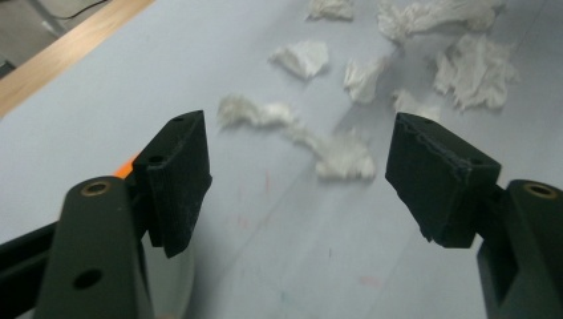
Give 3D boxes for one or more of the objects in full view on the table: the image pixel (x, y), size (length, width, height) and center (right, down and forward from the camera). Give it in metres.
1. crumpled white tissue: [477, 69], [0.064, 0.062, 0.032], [0.164, -0.074, 0.240] m
2. crumpled white tissue: [234, 109], [0.068, 0.019, 0.019], [-0.022, -0.042, 0.254] m

